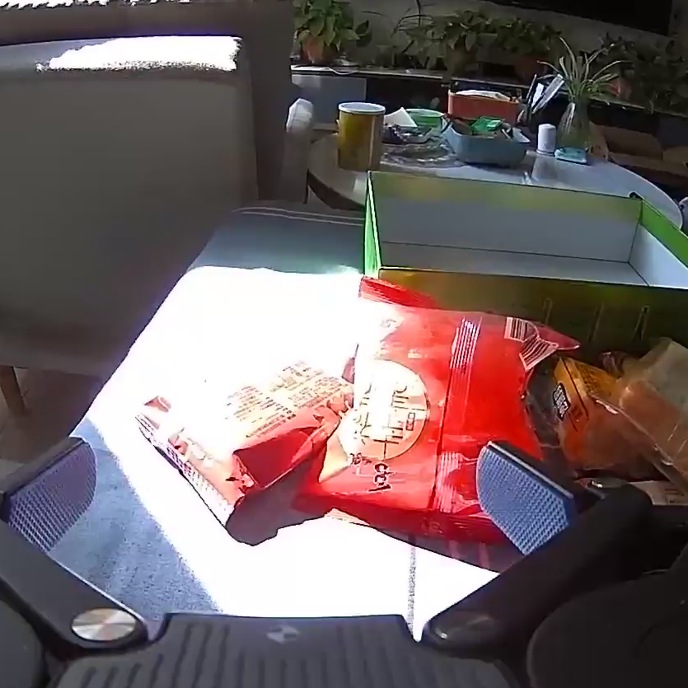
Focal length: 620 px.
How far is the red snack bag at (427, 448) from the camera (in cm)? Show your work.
True size ≈ 10.6 cm
Endpoints: (403, 531), (469, 313)
Apparent size = √((469 − 403)² + (531 − 313)²) = 228 px
Depth = focal length × true size ÷ apparent size = 620 × 10.6 ÷ 228 = 28.8 cm
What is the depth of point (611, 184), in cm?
111.5
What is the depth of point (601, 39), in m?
2.330
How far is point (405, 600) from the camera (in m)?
0.229
